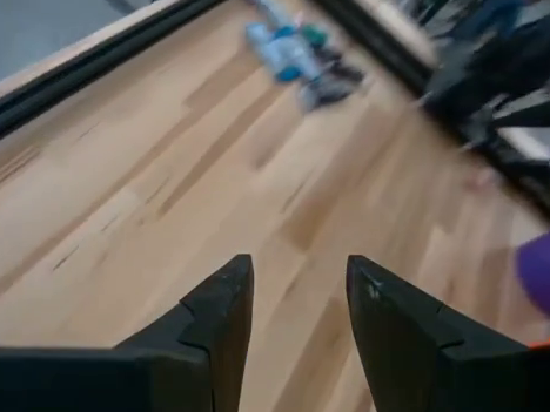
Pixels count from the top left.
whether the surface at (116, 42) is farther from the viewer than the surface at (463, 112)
no
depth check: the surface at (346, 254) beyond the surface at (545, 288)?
no
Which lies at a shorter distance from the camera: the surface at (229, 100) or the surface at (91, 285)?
the surface at (91, 285)
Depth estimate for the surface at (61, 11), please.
144.4 centimeters
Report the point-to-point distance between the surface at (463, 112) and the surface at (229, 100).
39.9 centimeters
